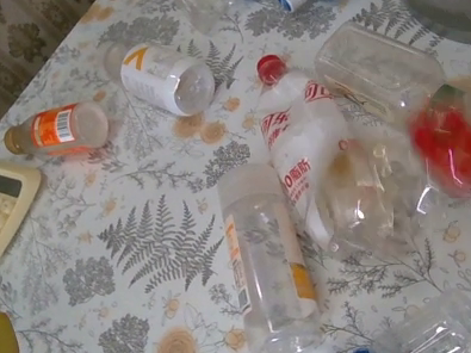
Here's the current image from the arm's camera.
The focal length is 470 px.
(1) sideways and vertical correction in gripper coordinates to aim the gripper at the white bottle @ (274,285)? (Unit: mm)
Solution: 24 mm right, then 158 mm down
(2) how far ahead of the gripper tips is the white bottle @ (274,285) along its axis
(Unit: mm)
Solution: 197 mm
